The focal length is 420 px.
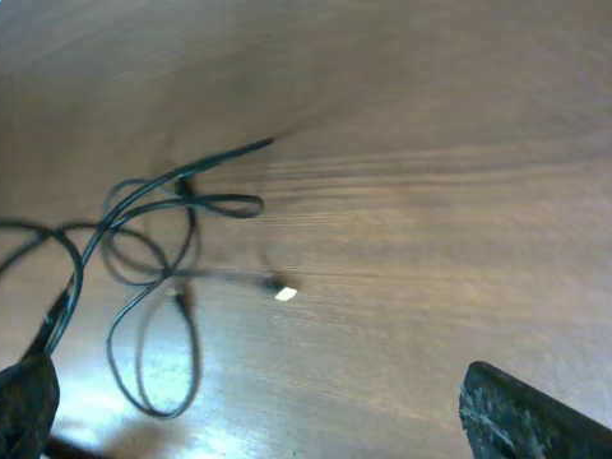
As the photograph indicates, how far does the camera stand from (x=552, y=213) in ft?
0.984

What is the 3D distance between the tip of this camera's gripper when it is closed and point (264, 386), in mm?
323

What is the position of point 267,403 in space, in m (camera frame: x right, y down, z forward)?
(-0.038, 0.166, 0.392)

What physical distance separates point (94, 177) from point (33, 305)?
23.1 cm

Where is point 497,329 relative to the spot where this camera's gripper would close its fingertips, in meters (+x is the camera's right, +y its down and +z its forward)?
(0.146, 0.037, 0.216)

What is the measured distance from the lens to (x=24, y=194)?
2.044 ft

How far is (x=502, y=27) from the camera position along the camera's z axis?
322 millimetres

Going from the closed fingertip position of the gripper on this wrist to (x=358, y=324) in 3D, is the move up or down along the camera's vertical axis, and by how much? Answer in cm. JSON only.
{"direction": "down", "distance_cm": 4.6}

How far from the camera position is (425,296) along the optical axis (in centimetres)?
33.4

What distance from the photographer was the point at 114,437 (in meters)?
0.489

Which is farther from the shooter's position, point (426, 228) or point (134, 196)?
point (134, 196)

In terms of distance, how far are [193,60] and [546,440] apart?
0.490 m

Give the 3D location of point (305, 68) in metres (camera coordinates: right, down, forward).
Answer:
(-0.001, -0.155, 0.398)

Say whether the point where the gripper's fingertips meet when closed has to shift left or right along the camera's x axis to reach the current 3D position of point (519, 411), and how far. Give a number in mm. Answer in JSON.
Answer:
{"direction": "right", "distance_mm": 48}

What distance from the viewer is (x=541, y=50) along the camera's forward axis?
310mm

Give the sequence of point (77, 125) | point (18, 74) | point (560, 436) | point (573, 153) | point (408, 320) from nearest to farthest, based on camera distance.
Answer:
point (560, 436) < point (573, 153) < point (408, 320) < point (77, 125) < point (18, 74)

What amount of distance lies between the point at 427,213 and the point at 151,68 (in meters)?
0.384

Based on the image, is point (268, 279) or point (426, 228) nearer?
point (426, 228)

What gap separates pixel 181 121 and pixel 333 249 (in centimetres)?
24.2

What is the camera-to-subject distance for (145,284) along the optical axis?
1.569 feet

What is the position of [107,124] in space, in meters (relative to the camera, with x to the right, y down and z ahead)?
(-0.269, -0.143, 0.536)

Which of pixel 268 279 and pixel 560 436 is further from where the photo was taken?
pixel 268 279

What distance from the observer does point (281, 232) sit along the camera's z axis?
1.304 feet

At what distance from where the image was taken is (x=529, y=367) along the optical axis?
30.0 cm

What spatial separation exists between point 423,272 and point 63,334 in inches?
19.60

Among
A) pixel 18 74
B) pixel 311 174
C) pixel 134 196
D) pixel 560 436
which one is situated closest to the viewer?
pixel 560 436

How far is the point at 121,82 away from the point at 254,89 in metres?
0.224
